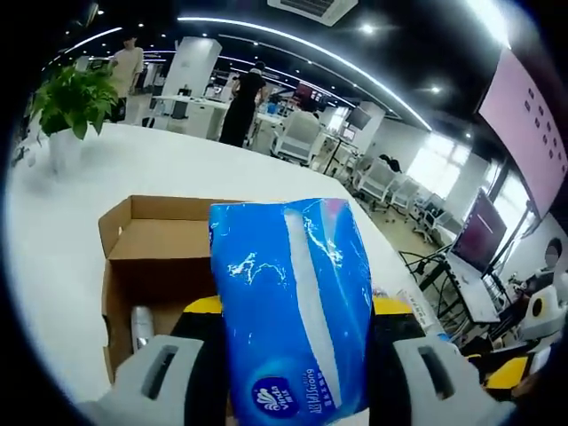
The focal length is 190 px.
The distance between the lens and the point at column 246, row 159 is 736 mm.
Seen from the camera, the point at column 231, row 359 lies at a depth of 62 mm.
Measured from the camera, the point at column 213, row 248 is 89 mm away.
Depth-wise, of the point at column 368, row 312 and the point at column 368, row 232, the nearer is the point at column 368, row 312.
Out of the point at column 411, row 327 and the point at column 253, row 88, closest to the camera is the point at column 411, row 327.
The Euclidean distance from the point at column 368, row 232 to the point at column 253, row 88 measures 2399 mm.
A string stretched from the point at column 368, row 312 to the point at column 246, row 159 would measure 756 mm.
